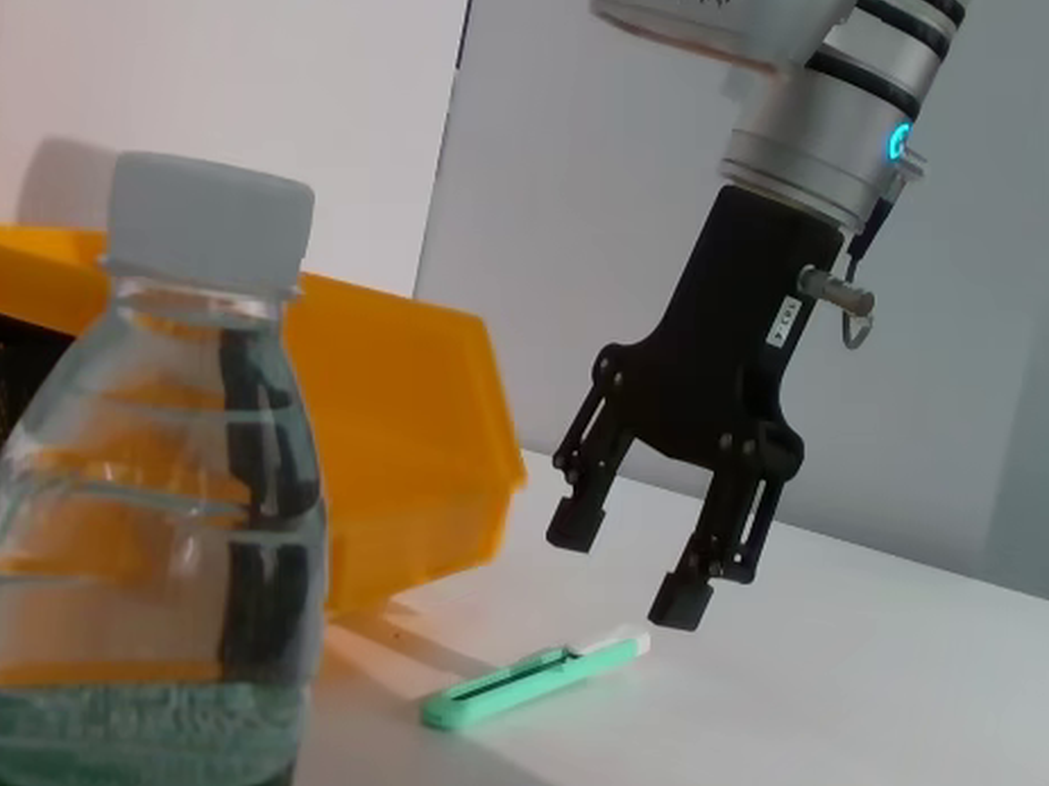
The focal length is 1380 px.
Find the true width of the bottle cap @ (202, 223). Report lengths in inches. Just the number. 0.8
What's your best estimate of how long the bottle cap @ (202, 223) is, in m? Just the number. 0.031
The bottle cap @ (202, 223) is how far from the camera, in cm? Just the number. 21.5
